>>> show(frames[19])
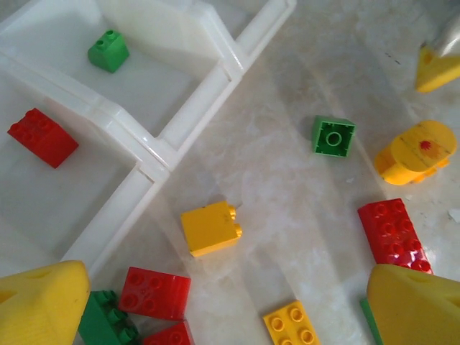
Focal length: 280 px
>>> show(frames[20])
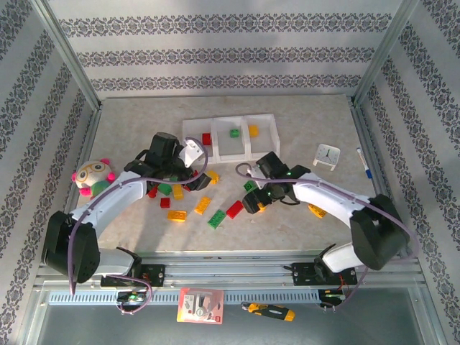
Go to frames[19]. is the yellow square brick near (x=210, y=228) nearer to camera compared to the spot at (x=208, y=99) yes
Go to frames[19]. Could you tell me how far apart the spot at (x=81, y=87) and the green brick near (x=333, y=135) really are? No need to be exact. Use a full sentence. The actual distance between the spot at (x=81, y=87) and the green brick near (x=333, y=135) is close to 22 cm.
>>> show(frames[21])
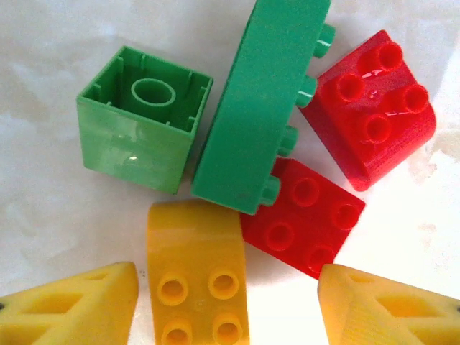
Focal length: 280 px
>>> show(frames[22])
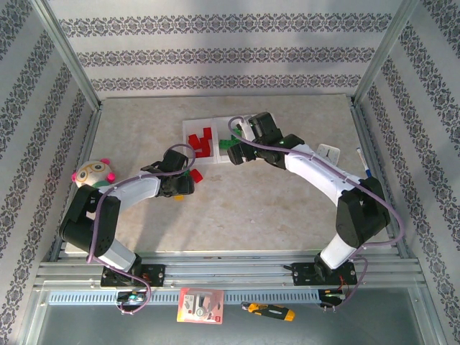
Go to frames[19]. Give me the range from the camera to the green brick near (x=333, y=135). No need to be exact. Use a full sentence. The green brick near (x=333, y=135) appears at a camera distance of 26 cm.
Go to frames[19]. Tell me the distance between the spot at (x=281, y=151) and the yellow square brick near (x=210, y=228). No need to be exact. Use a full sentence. A string stretched from the spot at (x=281, y=151) to the yellow square brick near (x=210, y=228) would measure 11 cm.
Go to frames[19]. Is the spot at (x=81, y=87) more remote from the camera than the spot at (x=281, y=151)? no
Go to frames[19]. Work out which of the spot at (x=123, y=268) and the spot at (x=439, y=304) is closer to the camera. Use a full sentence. Depth-wise, of the spot at (x=123, y=268) and the spot at (x=439, y=304), the nearer is the spot at (x=439, y=304).
